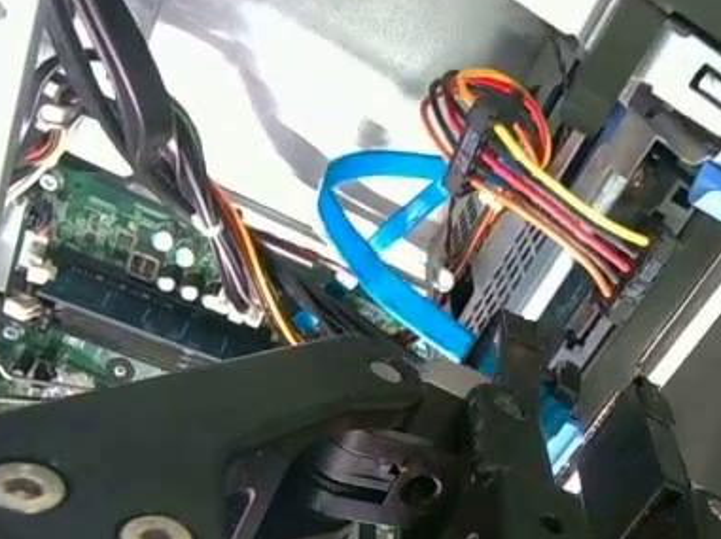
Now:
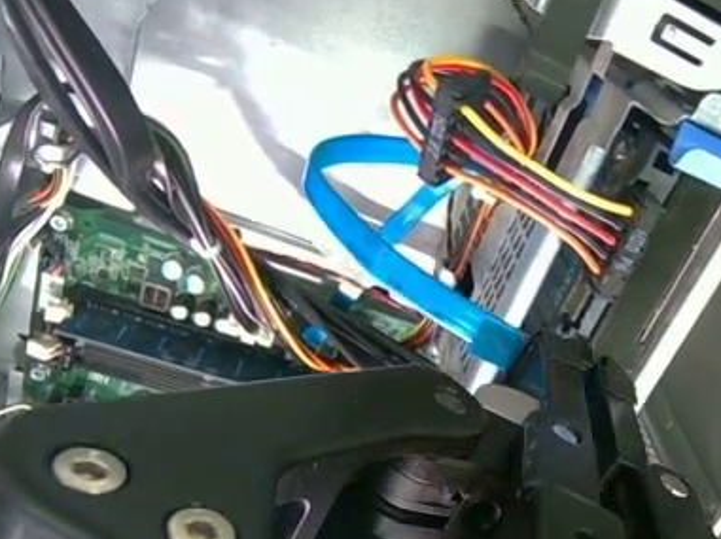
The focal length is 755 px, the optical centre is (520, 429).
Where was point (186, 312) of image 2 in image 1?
[173, 285]
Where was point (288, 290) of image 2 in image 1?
[285, 274]
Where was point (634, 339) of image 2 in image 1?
[633, 360]
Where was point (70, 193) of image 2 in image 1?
[65, 154]
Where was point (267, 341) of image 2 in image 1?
[255, 321]
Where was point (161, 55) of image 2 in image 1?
[177, 25]
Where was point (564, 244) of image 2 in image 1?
[577, 265]
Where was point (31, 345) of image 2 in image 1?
[8, 303]
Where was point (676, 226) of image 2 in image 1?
[686, 258]
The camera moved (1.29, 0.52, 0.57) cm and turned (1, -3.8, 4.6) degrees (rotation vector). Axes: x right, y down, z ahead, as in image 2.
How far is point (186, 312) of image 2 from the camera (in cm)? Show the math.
In image 1: (173, 285)
Lens distortion: small
Without the rotation = (173, 285) rotated by (-1, 3.8, -4.6) degrees = (223, 328)
Parallax in x = 223 - 186 = 37 px
Pixels from centre = 223 - 520 = -297 px
Depth = (focal length * move right - pixels from centre * move ahead) / parallax = (755 * 1.29 - (-297) * 0.57) / 37 = (973.95 - (-169.29)) / 37 = 1143.24 / 37 = 30.9 cm
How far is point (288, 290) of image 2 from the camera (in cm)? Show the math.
In image 1: (285, 274)
Lens distortion: small
Without the rotation = (285, 274) rotated by (-1, 3.8, -4.6) degrees = (329, 307)
Parallax in x = 329 - 288 = 41 px
Pixels from centre = 329 - 520 = -191 px
Depth = (focal length * move right - pixels from centre * move ahead) / parallax = (755 * 1.29 - (-191) * 0.57) / 41 = (973.95 - (-108.87)) / 41 = 1082.82 / 41 = 26.4 cm
